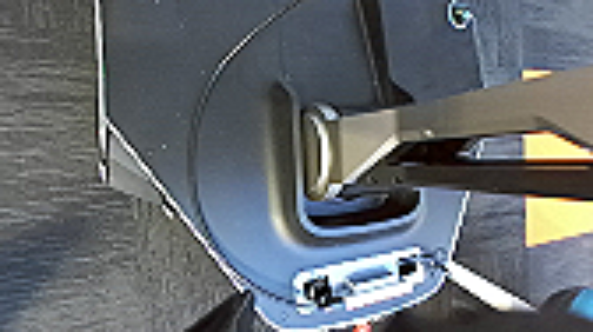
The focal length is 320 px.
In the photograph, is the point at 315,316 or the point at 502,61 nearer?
the point at 315,316

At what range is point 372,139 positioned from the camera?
31.3cm

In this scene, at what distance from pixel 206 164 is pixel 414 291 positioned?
15.16 inches

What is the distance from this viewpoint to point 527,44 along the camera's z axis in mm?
1102

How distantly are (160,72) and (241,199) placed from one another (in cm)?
19.3

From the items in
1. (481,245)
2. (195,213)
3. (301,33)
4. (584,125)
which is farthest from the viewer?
(481,245)

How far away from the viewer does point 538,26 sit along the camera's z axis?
1118 millimetres

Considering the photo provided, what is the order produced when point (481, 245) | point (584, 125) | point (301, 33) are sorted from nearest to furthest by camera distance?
point (584, 125) → point (301, 33) → point (481, 245)

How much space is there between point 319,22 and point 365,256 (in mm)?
385

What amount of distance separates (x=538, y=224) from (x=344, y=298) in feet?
3.46

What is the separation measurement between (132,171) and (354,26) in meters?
0.43

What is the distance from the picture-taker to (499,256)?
107.7 cm

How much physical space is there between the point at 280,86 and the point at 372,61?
198mm

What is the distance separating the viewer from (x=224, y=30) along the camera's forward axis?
43.2cm

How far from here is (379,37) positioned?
545mm

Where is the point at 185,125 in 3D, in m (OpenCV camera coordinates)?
(-0.140, -0.065, 0.413)

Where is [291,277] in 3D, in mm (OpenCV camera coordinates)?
(-1, 143, 441)

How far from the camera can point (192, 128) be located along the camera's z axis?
1.370ft

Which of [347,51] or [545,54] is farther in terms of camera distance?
[545,54]

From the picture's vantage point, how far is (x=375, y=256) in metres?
0.49

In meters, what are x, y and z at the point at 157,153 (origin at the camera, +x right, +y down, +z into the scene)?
(-0.169, -0.026, 0.396)

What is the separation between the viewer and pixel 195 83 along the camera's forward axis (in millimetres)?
421
